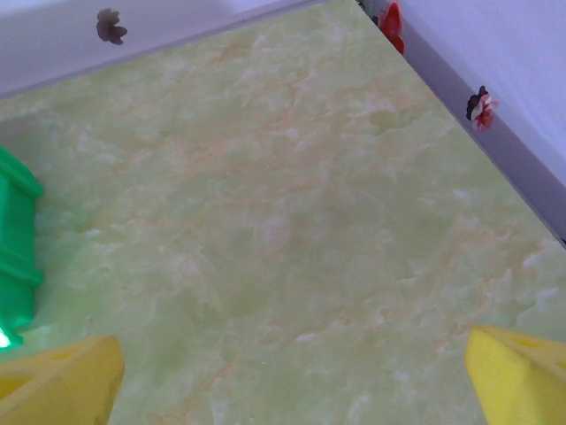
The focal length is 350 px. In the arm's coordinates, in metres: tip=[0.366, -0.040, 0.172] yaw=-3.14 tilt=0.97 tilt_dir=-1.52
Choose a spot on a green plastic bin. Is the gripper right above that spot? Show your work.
Green plastic bin: at (20, 189)
Going straight down, the gripper lands at: (311, 388)
Gap right in the picture ≈ -0.243 m
Gap up in the picture ≈ 0.156 m
Picture right, in the arm's axes = (cos(yaw), sin(yaw)) = (cos(-3.14), sin(-3.14)) = (-1.000, -0.002)
Picture up, in the arm's axes = (-sin(yaw), cos(yaw)) = (0.002, -1.000)
Move = gap right · picture right + gap up · picture up = -0.243 · (-1.000, -0.002) + 0.156 · (0.002, -1.000) = (0.243, -0.156) m
Goal = tip + move = (0.366, -0.040) + (0.243, -0.156) = (0.609, -0.196) m
Distance to move = √(0.243² + (-0.156)²) = 0.289 m
Lined up (within 0.02 m)? 0.289 ≥ 0.02, so no
